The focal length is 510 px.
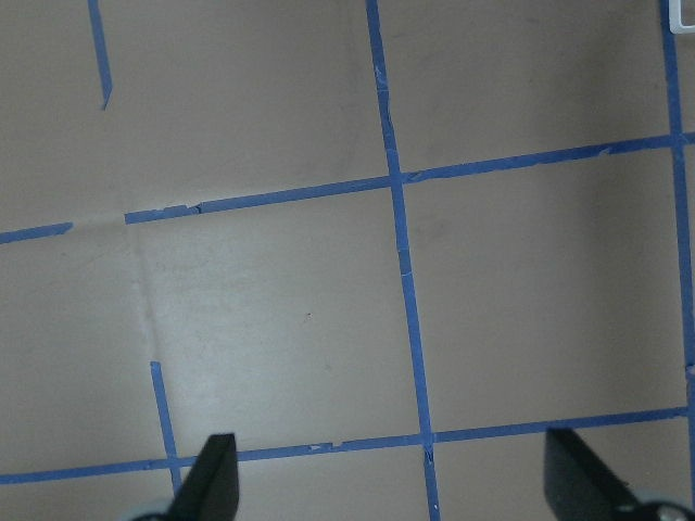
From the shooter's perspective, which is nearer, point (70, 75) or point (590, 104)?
point (590, 104)

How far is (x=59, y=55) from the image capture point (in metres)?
0.45

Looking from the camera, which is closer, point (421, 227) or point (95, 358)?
point (421, 227)

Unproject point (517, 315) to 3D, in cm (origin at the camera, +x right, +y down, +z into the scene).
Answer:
(15.0, 4.9, 45.1)

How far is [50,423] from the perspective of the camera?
49.7 cm

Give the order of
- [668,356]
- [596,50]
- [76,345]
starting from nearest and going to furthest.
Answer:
[596,50], [668,356], [76,345]

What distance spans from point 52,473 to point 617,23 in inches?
26.29

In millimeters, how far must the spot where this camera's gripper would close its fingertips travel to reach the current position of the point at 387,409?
321

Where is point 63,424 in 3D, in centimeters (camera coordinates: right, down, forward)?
(-28.2, 16.2, 49.6)

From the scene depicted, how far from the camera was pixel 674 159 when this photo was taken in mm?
425

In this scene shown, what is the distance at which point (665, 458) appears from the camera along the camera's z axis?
17.98 inches

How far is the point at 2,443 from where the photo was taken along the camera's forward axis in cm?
50.4

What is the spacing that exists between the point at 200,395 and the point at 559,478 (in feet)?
1.33

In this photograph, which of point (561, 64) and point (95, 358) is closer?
point (561, 64)

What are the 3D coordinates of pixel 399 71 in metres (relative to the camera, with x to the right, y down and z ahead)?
(0.042, -0.163, 0.433)

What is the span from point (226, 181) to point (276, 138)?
6.0cm

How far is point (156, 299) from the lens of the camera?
474 mm

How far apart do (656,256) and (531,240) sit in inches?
4.23

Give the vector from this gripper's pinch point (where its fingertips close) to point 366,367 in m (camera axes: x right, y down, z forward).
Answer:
(0.004, 0.041, 0.307)

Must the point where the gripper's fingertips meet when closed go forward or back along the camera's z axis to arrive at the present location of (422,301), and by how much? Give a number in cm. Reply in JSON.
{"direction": "forward", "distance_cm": 29.6}

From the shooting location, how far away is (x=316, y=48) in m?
0.44

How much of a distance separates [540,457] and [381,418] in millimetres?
150

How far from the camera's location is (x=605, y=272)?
0.44m

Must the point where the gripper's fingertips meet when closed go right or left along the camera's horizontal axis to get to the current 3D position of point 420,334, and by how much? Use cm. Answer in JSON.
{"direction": "right", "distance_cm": 5.3}

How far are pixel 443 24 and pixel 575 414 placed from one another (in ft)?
1.19

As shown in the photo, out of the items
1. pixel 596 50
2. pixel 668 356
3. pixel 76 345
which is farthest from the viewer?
pixel 76 345

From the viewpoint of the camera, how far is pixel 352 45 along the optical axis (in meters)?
0.43
